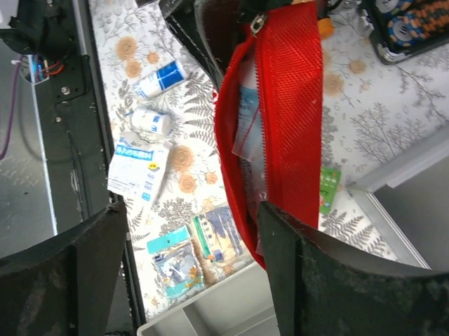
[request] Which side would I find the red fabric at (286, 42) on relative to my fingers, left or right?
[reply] right
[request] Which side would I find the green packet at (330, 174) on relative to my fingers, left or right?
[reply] right
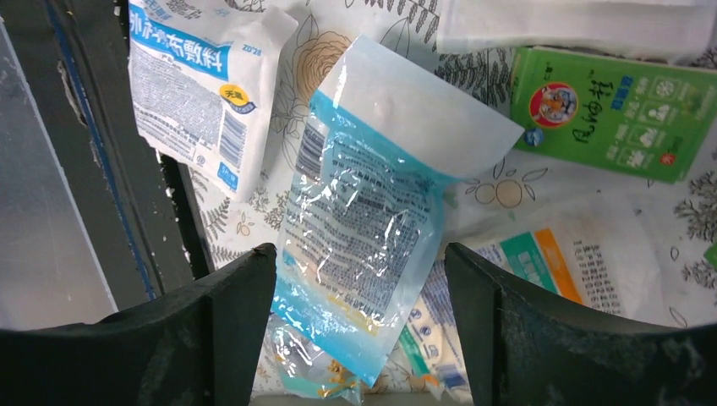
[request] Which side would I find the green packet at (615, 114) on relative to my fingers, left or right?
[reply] right
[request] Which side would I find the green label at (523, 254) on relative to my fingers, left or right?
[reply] right
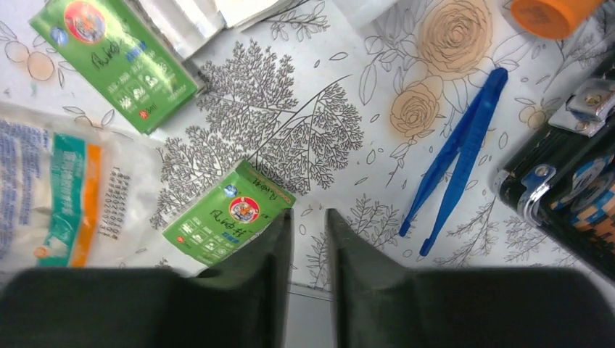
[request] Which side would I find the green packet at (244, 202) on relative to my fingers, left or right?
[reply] left
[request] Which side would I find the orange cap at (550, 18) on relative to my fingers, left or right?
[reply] right
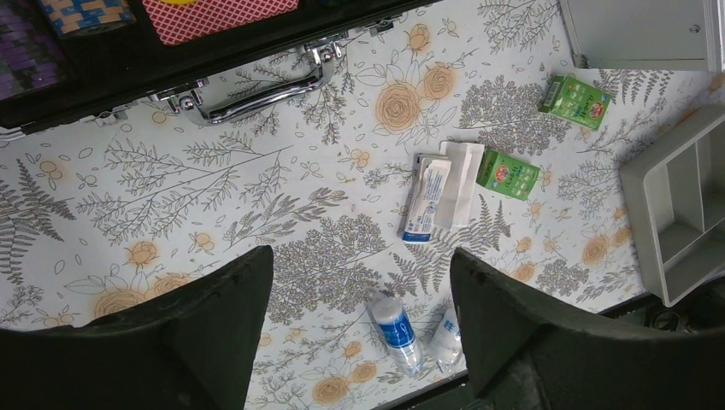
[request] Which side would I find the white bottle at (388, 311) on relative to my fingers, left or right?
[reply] right
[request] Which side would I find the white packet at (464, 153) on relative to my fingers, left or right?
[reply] right
